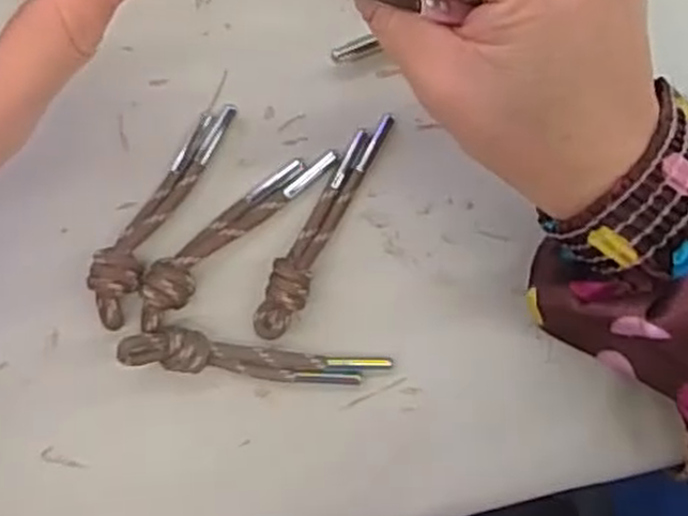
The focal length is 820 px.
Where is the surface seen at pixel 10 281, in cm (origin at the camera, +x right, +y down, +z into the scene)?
(-11.5, 0.8, 29.0)

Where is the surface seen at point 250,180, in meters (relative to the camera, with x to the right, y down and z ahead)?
(-0.034, -0.028, 0.302)

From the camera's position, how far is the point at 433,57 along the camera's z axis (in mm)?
222

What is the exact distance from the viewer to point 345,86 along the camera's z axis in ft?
0.993

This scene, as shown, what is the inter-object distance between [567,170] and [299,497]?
0.488 feet

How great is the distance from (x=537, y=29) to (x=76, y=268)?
17.9 cm

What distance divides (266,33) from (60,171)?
88mm

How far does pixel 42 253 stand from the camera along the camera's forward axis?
0.291 meters

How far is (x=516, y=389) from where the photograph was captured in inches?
11.96

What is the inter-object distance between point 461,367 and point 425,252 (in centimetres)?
4.5

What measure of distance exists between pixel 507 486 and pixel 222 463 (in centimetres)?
10.4

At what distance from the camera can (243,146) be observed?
302mm

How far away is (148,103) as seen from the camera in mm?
300

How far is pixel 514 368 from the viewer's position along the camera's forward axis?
0.999ft

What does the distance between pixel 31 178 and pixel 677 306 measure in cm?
21.6

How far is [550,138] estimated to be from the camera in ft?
0.724

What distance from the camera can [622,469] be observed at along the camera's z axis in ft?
0.998

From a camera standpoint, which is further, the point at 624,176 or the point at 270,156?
the point at 270,156

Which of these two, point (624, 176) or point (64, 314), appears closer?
point (624, 176)

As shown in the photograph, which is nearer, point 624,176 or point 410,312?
point 624,176

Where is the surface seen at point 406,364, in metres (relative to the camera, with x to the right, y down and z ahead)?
(0.023, 0.039, 0.302)
